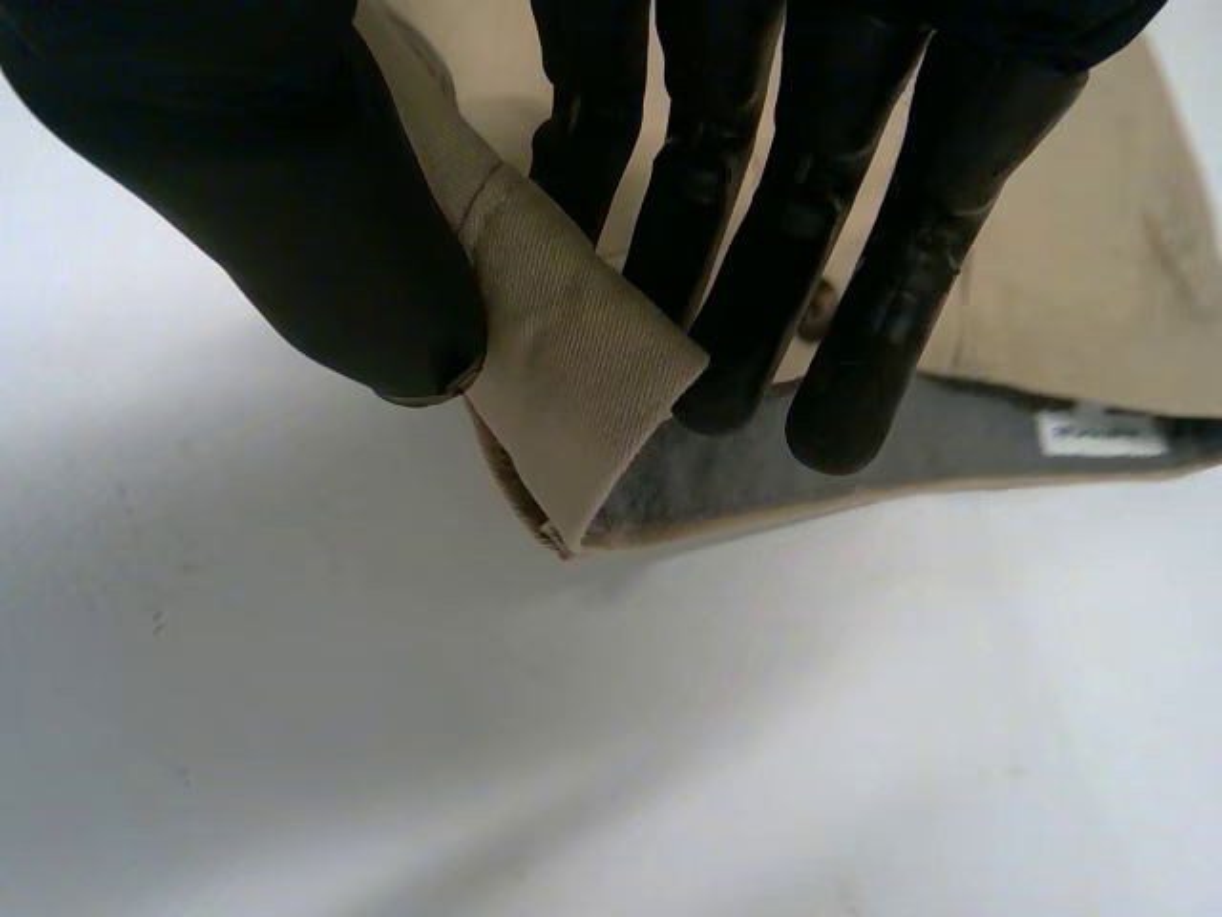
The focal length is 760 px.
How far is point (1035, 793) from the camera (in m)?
0.240
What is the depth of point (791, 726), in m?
0.214
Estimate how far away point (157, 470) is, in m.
0.178
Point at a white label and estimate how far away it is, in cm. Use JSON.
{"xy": [1098, 434], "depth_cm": 29.2}
